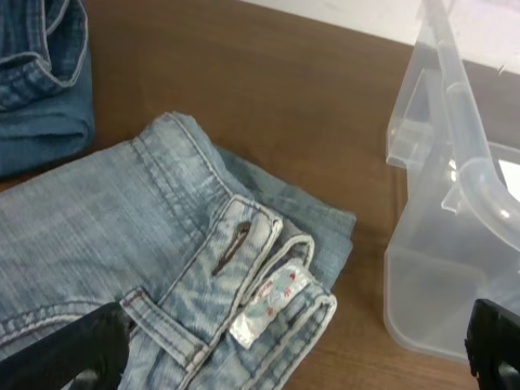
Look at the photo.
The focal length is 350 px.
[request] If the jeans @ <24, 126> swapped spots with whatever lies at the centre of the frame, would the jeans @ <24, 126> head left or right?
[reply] right
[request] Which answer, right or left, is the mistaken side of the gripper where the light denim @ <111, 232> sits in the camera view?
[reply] right
